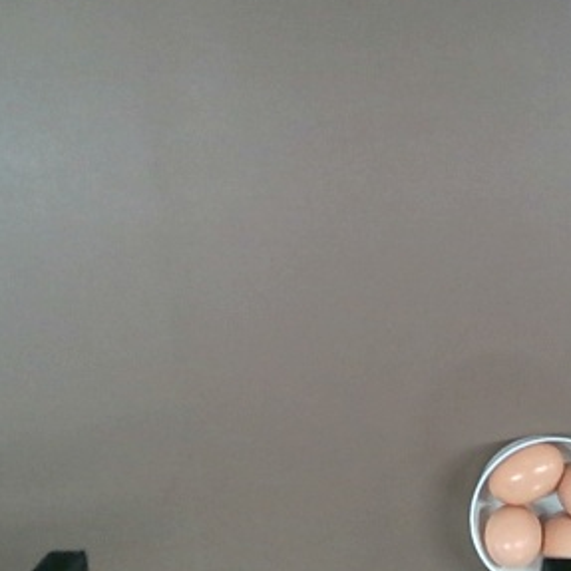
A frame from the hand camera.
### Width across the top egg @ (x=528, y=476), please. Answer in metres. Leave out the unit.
0.037

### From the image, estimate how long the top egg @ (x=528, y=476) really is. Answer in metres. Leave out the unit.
0.056

